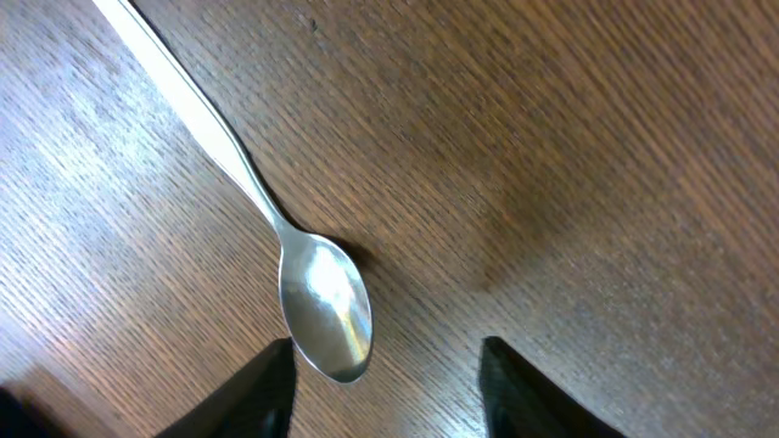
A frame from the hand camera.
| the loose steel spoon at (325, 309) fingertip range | 30mm |
